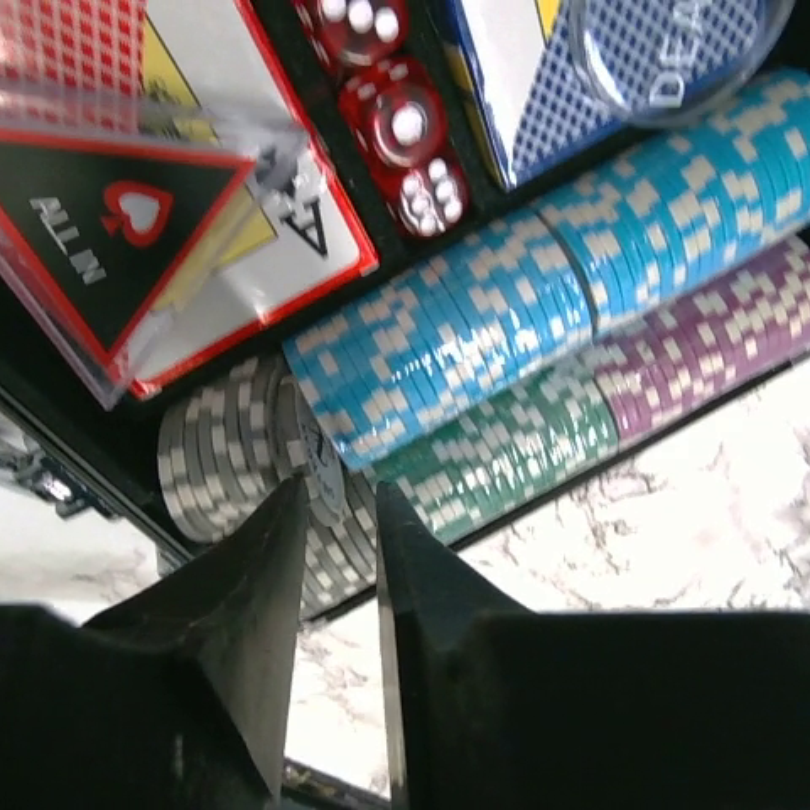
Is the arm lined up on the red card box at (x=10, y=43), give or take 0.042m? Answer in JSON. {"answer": false}
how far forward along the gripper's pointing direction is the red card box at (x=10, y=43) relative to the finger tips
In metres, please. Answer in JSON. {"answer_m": 0.033}
